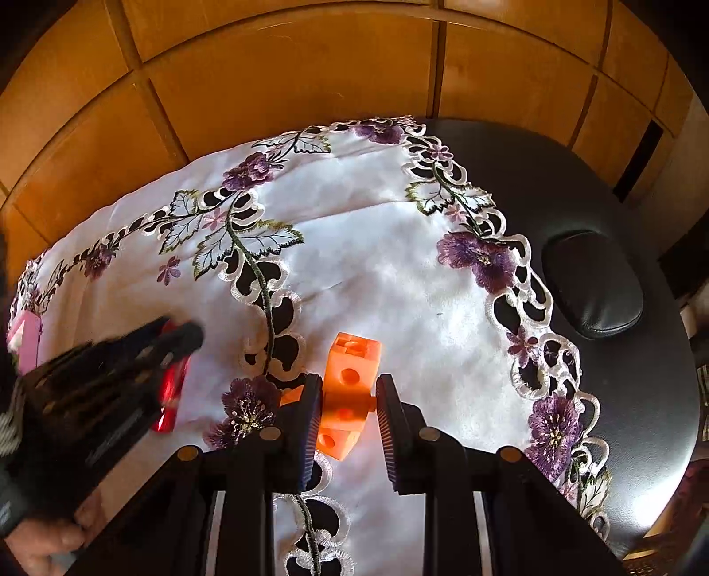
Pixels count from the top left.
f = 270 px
**Under 10 centimetres from the camera, the black padded table at (532, 177)? True or false?**
False

**Is the surface at (434, 356) more than 24 centimetres from where the picture was taken? True or false?**
False

**does the surface at (564, 321) sit further than 10 centimetres away from the lens
True or false?**
True

**the depth at the surface at (244, 347) in cm? Reply in plain English.**
Looks like 16.4 centimetres.

**From where the camera is, is the surface at (232, 458) the more distant one compared to the surface at (559, 197)? True or false?**
False

**What is the direct line distance between the surface at (434, 356) and the black padded table at (532, 177) in cm? Reply in plain English.**
I get 24.4 centimetres.

**Can you tell how far the surface at (477, 414) is from the camera in cm? Reply in plain English.**
The camera is 13.5 centimetres from the surface at (477, 414).

